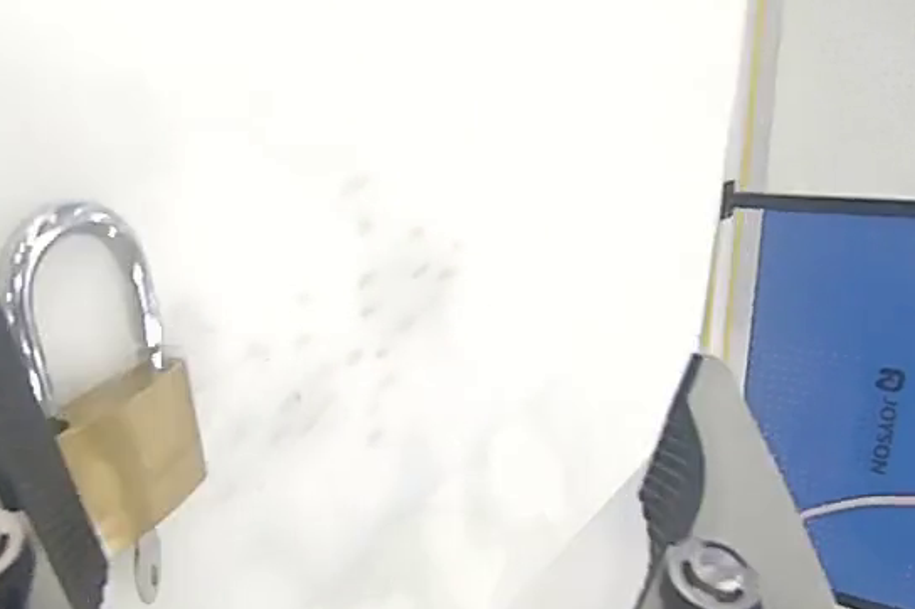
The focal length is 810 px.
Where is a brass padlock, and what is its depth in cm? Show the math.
Location: (130, 436)
Opposite edges: (46, 211), (163, 519)
Span in pixels = √((163 - 46)² + (519 - 211)²) = 329 px
Actual span ≈ 7.6 cm
Distance = focal length × actual span / span in pixels = 810 × 7.6 / 329 = 18.7 cm
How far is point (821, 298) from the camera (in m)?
2.807
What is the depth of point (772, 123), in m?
2.735
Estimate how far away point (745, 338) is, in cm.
301.5
